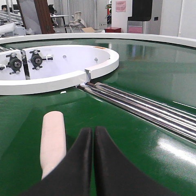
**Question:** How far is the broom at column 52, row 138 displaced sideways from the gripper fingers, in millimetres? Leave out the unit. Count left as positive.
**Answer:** 58

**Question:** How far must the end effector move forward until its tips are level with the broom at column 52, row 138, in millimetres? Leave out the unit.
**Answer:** 161

